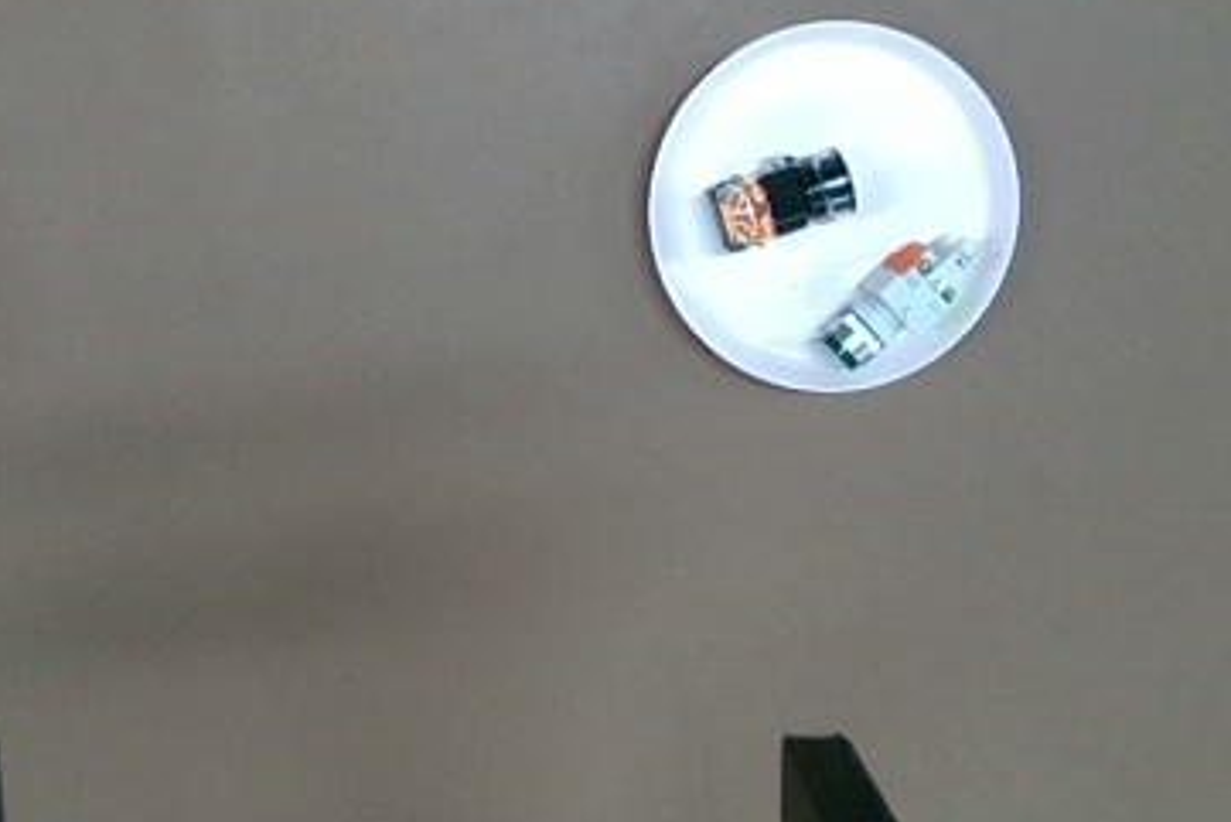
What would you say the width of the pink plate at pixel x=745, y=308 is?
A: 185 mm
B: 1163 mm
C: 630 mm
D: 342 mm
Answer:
A
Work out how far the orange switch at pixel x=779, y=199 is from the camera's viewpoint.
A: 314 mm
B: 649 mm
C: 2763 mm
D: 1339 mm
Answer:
B
